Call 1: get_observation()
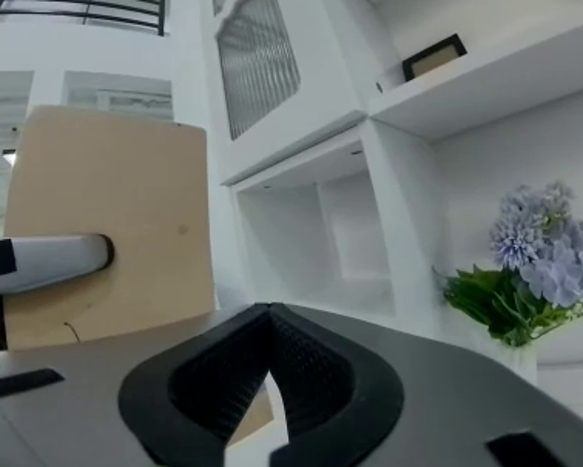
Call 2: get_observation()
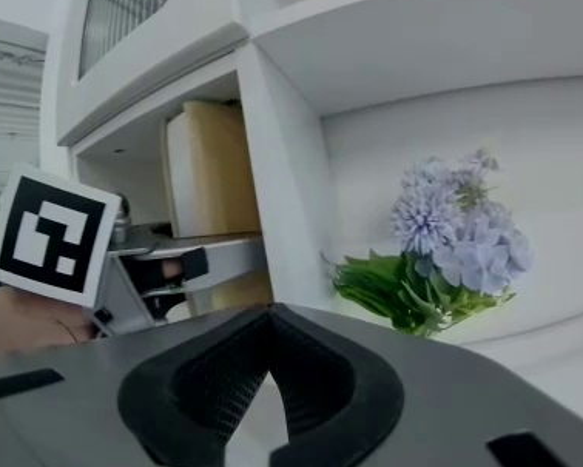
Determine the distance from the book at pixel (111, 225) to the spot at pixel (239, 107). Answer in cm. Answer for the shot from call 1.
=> About 28.2 centimeters
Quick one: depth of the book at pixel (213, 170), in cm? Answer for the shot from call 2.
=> About 17.8 centimeters
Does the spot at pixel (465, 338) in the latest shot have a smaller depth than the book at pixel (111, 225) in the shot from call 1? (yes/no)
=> No
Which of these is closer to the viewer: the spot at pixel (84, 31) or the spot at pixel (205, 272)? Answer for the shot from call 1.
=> The spot at pixel (205, 272)
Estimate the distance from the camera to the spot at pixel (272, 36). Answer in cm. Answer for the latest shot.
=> About 11.8 centimeters
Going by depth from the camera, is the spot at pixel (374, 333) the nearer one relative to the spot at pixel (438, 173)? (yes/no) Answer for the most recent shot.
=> Yes
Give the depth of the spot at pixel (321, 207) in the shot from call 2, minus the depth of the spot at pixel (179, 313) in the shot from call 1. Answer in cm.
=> 7.7 centimeters
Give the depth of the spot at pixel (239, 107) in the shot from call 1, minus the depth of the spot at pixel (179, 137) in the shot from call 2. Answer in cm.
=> 15.9 centimeters
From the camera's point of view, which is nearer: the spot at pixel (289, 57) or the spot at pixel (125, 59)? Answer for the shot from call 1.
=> The spot at pixel (289, 57)
